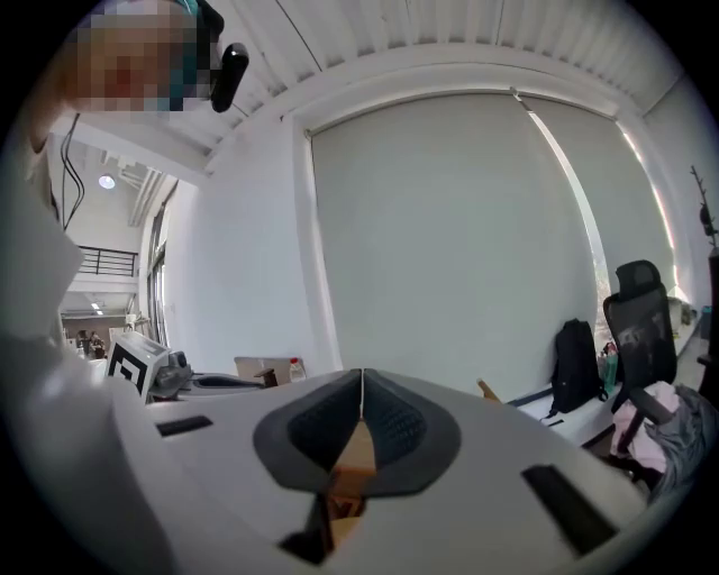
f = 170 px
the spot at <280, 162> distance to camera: 35.5 in
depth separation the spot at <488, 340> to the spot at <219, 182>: 14.6 in
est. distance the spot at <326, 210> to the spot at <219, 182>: 46.0 in
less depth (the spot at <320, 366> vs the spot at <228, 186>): the spot at <320, 366>
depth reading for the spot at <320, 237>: 39.5 in
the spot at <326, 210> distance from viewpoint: 39.8 in
